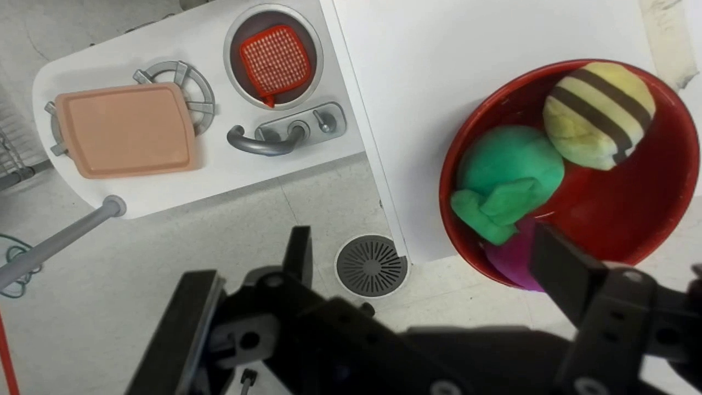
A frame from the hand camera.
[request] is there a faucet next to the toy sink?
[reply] Yes, there's a grey faucet beside the sink.
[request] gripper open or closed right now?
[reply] Open, jaws are apart
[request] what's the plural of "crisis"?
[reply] crises
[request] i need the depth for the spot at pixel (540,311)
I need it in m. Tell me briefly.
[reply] Roughly 1.352 m.
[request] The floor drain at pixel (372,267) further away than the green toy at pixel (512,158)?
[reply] yes
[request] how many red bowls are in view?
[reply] There is one red bowl.
